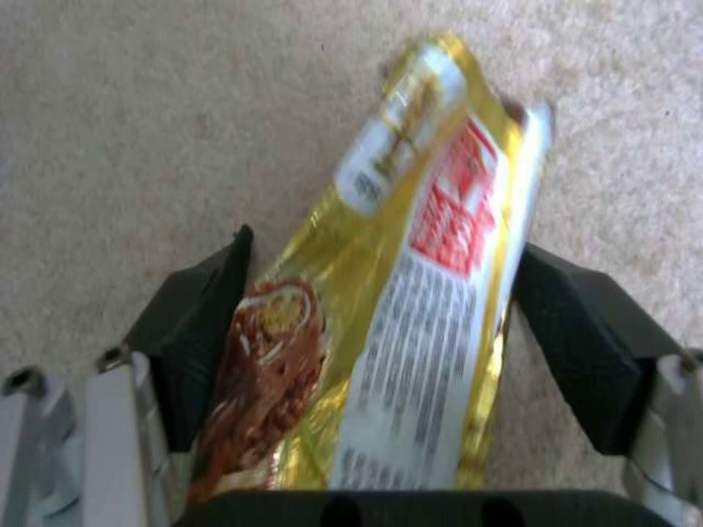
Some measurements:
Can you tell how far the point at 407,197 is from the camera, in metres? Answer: 0.097m
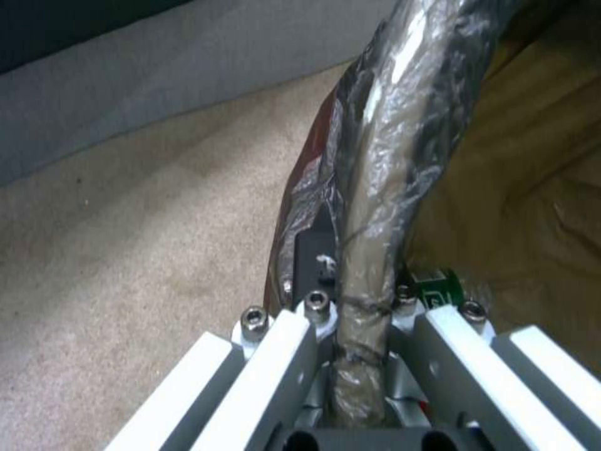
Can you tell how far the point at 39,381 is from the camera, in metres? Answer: 0.334m
